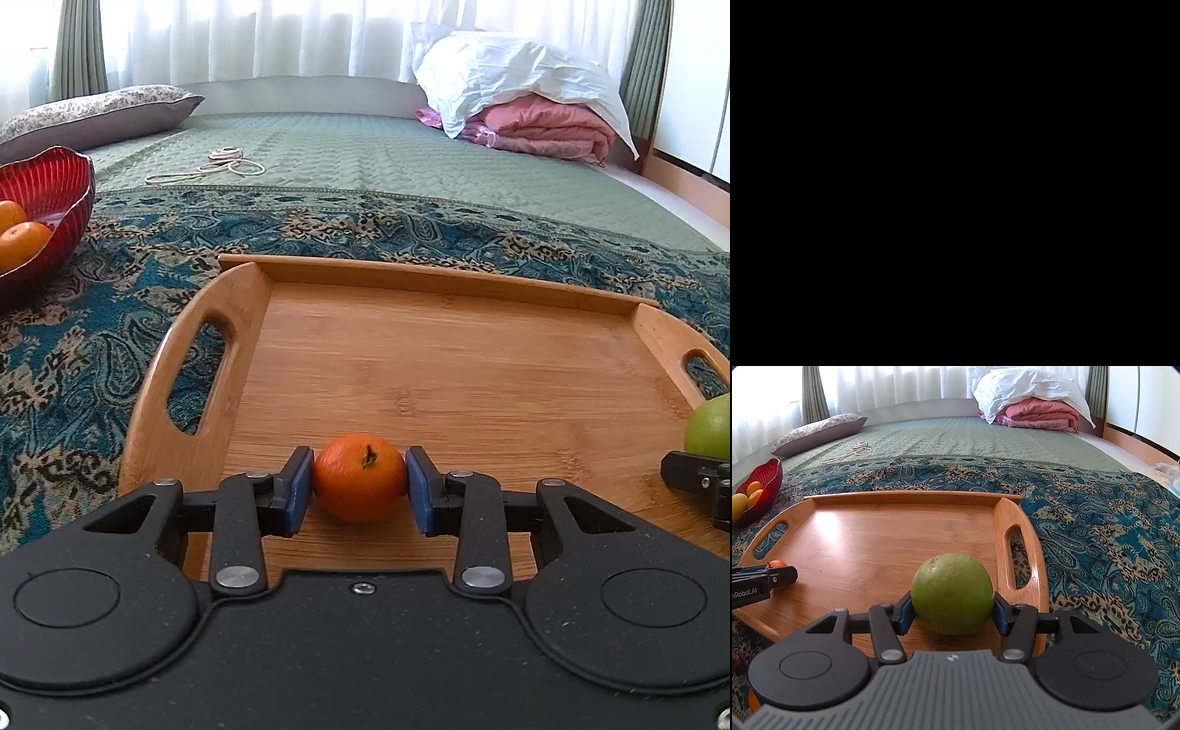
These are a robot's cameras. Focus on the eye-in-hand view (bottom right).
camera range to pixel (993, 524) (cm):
25.7
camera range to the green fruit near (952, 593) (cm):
10.3
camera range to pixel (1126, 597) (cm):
16.2
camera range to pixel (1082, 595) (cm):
17.1
